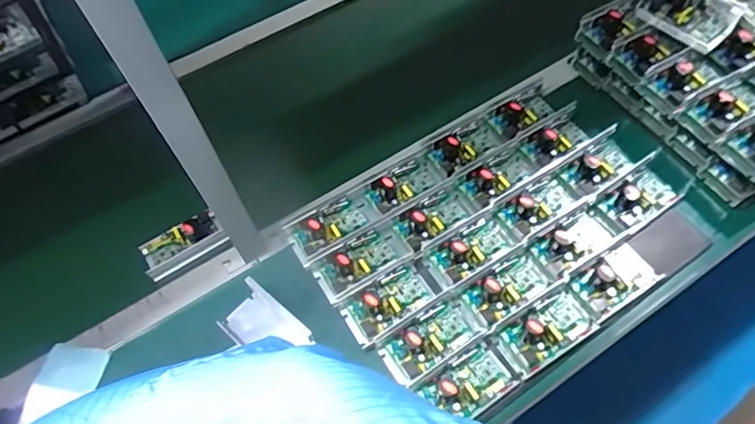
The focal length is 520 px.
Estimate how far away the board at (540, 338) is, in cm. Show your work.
Opposite edges: (505, 359), (580, 303)
Physical size ≈ 12.9 cm
Size in pixels = √((580 - 505)² + (359 - 303)²) = 94 px
Distance = focal length · physical size / size in pixels = 520 · 12.9 / 94 = 71.4 cm
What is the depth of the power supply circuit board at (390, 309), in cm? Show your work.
Opposite edges: (349, 327), (421, 275)
Physical size ≈ 12.7 cm
Size in pixels = √((421 - 349)² + (327 - 275)²) = 89 px
Distance = focal length · physical size / size in pixels = 520 · 12.7 / 89 = 74.2 cm
